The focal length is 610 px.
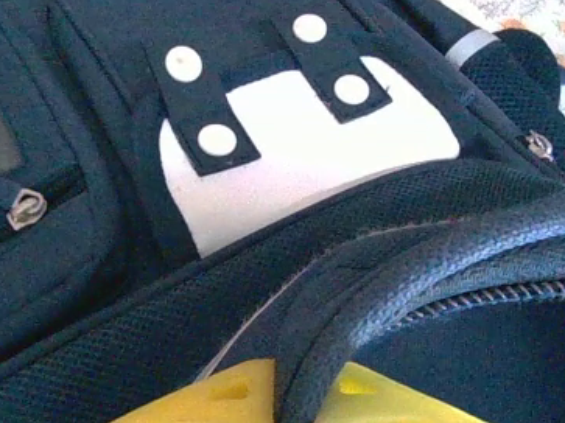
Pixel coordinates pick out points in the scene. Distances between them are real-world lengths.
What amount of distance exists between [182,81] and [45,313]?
0.10 meters

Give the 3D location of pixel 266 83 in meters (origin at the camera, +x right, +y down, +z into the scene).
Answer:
(-0.006, -0.051, 0.237)

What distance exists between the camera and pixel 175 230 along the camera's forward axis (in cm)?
20.4

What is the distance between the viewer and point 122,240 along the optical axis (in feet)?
0.70

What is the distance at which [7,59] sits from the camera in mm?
251

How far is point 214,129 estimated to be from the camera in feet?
0.72

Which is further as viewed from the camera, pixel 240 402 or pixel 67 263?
pixel 67 263

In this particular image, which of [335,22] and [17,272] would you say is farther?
[335,22]

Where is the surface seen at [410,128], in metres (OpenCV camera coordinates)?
(0.049, -0.032, 0.232)

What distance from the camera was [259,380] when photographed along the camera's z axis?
8.5cm

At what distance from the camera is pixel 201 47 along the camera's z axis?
0.24 meters

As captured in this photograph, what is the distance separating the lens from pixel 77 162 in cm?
22.4

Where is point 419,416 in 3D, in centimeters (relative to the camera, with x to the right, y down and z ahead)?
(1.6, 2.4, 7.4)

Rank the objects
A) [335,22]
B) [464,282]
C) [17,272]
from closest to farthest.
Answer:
[464,282]
[17,272]
[335,22]

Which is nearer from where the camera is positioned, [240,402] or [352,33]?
[240,402]

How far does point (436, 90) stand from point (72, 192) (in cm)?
14.7

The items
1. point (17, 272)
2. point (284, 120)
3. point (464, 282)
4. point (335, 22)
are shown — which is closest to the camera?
point (464, 282)

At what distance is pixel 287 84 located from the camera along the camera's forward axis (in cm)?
23.8

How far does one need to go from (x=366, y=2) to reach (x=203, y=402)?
233 millimetres

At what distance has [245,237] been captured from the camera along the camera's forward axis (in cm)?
18.7

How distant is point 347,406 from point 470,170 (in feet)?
0.50

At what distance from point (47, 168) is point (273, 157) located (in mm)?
83

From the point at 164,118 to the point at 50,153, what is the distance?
1.77 inches
